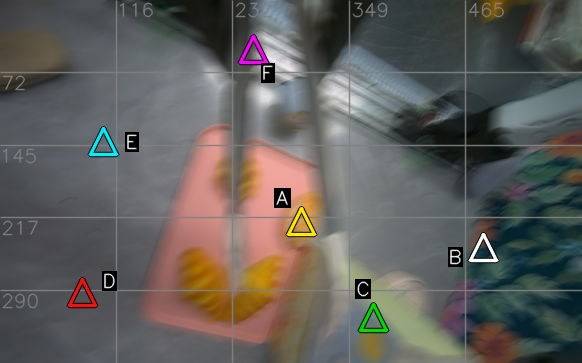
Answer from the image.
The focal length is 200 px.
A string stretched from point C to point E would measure 48.5 cm.
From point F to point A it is 34.2 cm.
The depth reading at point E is 36.2 cm.
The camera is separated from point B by 58.7 cm.
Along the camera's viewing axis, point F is 7.4 cm out.
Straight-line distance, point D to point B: 97.6 cm.
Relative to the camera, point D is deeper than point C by 15.0 cm.
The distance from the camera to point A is 39.4 cm.
